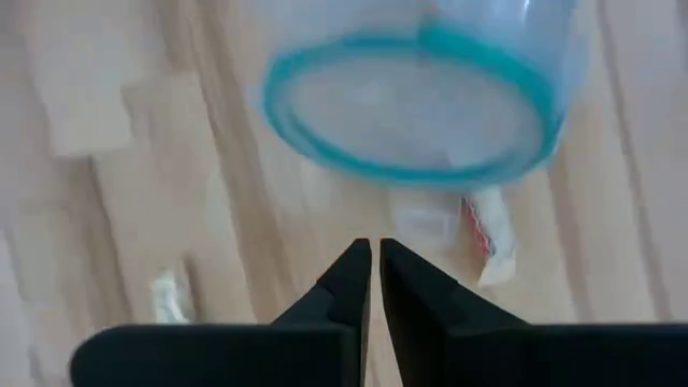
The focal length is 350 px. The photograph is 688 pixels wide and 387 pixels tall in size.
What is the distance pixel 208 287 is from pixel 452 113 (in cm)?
17.0

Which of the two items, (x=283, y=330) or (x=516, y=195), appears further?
(x=516, y=195)

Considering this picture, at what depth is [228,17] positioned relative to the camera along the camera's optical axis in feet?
0.645

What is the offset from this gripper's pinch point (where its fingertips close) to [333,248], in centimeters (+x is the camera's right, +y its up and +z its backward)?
(-1.8, -1.1, -8.8)

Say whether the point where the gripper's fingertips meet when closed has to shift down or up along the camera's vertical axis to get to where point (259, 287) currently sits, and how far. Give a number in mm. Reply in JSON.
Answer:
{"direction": "down", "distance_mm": 33}

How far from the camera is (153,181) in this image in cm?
19.6

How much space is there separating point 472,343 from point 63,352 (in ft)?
0.789

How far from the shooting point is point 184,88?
196 mm

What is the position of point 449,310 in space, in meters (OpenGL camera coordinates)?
(0.019, -0.020, -0.062)

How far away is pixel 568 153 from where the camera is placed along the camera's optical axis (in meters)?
0.201

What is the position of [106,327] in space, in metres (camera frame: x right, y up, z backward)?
(-0.137, -0.075, -0.197)

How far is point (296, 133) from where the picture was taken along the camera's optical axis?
0.198 m

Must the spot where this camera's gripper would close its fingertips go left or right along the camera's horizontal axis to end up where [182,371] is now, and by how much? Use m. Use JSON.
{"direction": "left", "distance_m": 0.027}

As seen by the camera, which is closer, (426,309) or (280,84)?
(426,309)

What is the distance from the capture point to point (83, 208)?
19.5 centimetres

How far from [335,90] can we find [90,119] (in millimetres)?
139

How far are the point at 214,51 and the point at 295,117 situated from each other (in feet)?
0.195

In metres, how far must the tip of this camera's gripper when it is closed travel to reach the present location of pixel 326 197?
0.093

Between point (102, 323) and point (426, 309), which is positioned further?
point (102, 323)

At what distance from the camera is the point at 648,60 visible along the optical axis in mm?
201

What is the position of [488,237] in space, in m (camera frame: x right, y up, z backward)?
(0.081, -0.023, -0.200)

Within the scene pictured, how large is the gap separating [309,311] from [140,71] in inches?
7.69

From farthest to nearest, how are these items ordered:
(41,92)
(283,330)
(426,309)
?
(41,92), (426,309), (283,330)

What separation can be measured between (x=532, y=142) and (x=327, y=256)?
0.134 metres

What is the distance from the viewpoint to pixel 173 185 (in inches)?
7.71

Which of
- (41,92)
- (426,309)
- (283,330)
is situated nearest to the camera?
(283,330)

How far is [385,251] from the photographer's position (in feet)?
0.315
